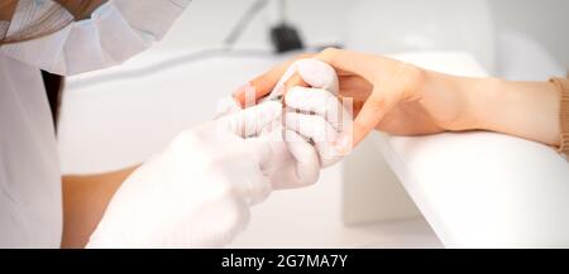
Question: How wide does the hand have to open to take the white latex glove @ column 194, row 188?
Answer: ~8.7cm

